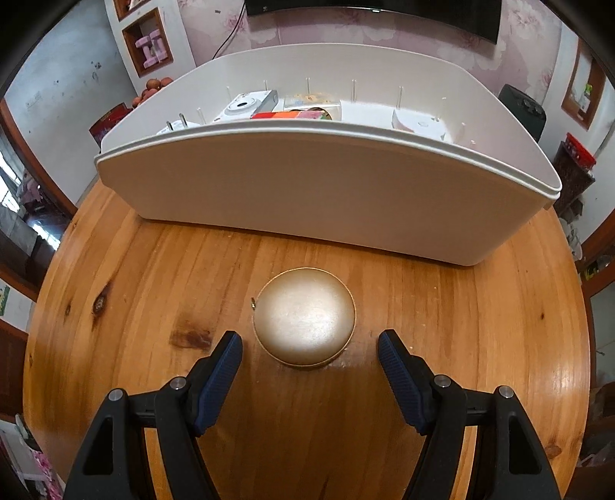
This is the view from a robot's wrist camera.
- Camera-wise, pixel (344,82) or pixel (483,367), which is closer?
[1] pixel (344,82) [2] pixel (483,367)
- 2
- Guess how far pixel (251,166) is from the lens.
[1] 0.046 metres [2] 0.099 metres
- 2
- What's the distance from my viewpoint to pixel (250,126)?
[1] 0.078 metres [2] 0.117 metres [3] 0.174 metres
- 1
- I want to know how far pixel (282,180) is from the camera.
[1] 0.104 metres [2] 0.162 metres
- 1
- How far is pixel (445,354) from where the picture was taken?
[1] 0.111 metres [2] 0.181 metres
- 1
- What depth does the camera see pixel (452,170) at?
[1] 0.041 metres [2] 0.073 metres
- 2
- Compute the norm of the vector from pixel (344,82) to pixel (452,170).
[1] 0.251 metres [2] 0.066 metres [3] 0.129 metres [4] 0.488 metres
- 1
